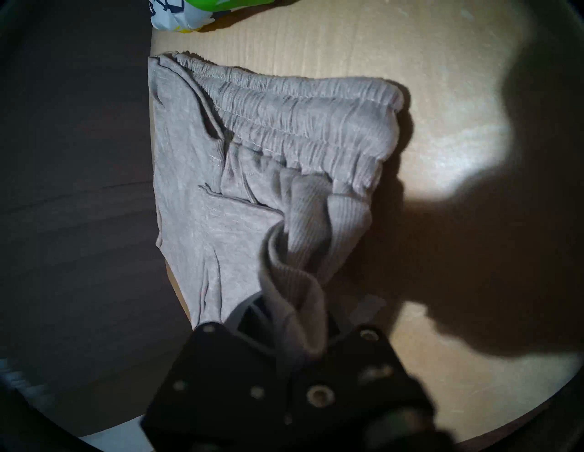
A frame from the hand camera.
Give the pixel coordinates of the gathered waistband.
(303,126)
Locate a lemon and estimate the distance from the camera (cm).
I can't see the lemon here.
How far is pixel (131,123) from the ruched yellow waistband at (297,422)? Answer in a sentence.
I don't see any ruched yellow waistband in this image.
